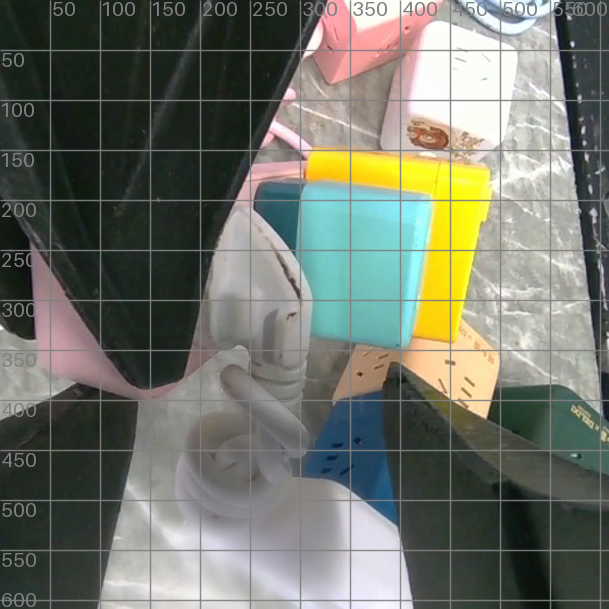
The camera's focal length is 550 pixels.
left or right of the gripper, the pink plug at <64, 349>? My answer: left.
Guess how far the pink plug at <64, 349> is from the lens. 4.3 inches or so.
